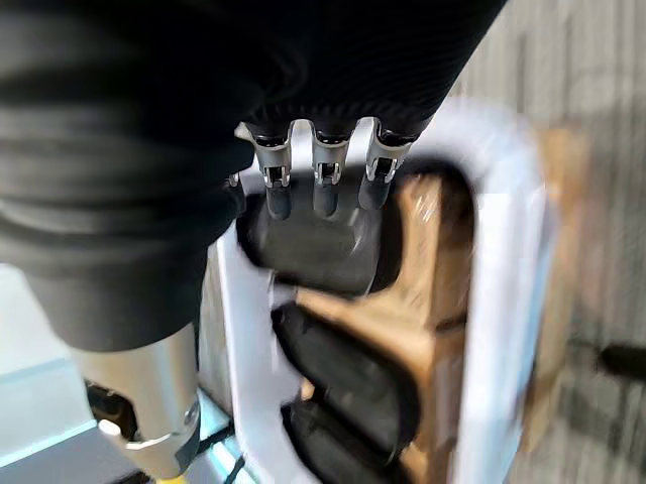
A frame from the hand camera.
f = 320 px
Question: Depth reading at point x=459, y=57?
Answer: Somewhere near 2.6 inches.

Question: Depth reading at point x=530, y=34?
Answer: Somewhere near 21.5 inches.

Question: Depth reading at point x=594, y=208?
Answer: Somewhere near 21.3 inches.

Question: Depth reading at point x=632, y=307?
Answer: Somewhere near 20.7 inches.

Question: Depth reading at point x=342, y=276?
Answer: Somewhere near 13.0 inches.

Question: Depth reading at point x=545, y=45?
Answer: Somewhere near 21.0 inches.

